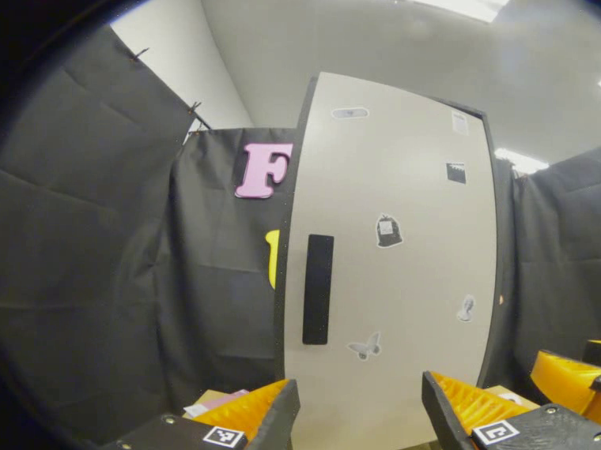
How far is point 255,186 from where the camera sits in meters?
0.988

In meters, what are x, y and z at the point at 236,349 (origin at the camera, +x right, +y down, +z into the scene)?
(-0.248, 0.481, 0.771)

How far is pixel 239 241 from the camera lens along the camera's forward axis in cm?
91.5

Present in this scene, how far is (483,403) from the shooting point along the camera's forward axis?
6.1 centimetres

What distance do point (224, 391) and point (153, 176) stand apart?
1036mm

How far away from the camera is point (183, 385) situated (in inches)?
26.49

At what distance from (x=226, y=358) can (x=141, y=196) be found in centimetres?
82.1

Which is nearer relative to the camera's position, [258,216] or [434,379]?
[434,379]

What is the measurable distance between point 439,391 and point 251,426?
9.4cm

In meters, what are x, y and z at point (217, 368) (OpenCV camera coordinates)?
(-0.330, 0.562, 0.740)

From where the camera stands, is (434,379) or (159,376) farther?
(159,376)

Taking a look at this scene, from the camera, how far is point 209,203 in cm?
96.8

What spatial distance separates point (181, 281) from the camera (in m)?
0.850

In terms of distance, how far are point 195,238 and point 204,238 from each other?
0.117 ft

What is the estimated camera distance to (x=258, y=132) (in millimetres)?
1062

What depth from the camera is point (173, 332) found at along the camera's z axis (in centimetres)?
76.4

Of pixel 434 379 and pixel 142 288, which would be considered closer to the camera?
pixel 434 379

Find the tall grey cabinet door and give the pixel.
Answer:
[398, 274]
